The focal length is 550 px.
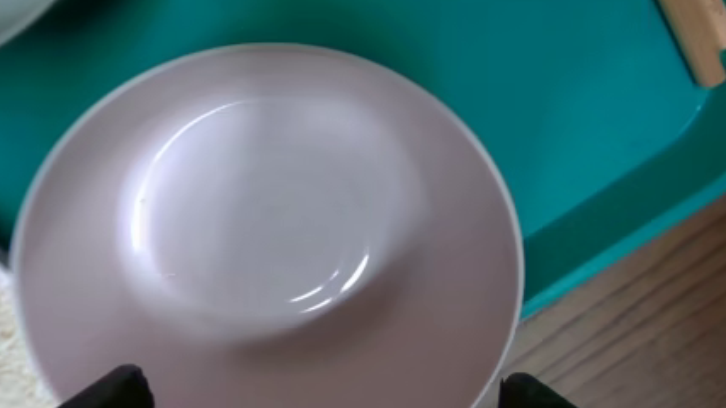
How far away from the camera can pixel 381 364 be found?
163 mm

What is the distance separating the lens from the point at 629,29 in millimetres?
168

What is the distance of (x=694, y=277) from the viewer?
0.20 m

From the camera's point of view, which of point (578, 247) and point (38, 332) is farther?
point (578, 247)

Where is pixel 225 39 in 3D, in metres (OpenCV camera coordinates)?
(-0.040, -0.047, 0.155)

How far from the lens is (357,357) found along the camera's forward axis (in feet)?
0.55

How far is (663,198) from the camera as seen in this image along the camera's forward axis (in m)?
0.17

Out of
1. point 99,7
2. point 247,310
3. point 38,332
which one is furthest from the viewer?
point 247,310

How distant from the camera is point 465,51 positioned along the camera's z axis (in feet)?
0.54

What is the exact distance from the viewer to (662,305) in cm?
20.2

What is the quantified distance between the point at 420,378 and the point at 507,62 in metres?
0.10

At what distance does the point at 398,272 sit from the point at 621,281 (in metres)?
0.09

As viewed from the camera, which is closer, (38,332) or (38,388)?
(38,332)

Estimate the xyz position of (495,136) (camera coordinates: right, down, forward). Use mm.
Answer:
(41, -21, 173)

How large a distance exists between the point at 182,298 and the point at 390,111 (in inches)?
3.38

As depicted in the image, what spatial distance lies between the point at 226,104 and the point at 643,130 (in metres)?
0.13

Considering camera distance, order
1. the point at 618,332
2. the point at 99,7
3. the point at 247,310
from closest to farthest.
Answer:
the point at 99,7
the point at 247,310
the point at 618,332

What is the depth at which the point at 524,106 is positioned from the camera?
0.17 meters

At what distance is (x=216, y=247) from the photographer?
0.17m

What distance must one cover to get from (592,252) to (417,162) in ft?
0.21

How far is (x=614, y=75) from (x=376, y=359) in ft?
0.37

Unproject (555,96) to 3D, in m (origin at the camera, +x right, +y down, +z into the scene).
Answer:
(0.058, -0.033, 0.172)

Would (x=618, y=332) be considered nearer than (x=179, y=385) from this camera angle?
No
